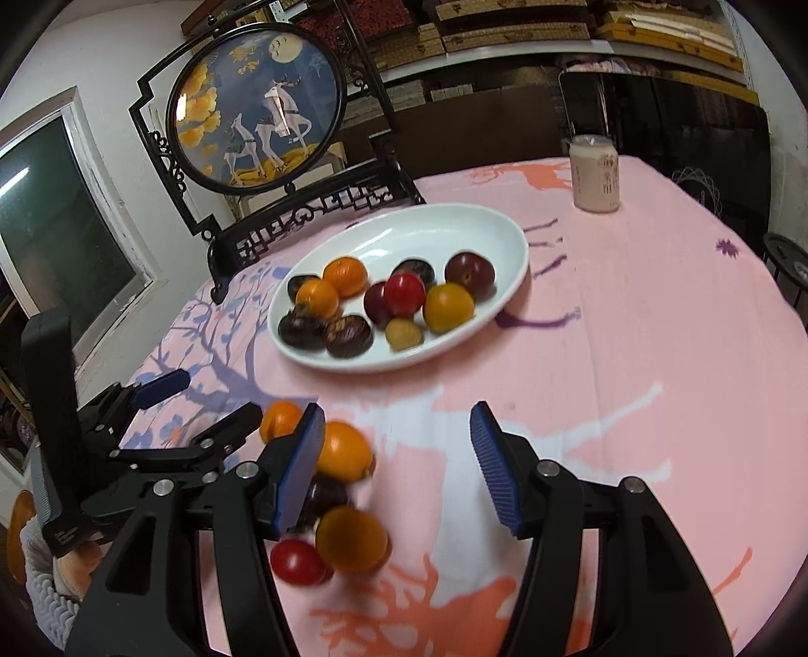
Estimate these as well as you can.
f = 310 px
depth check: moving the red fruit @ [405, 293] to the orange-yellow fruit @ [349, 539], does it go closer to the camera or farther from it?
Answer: closer
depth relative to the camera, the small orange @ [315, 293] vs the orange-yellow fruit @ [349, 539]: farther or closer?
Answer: farther
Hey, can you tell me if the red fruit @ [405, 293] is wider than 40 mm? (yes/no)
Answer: no
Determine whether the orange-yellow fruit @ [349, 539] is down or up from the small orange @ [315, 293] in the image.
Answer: down
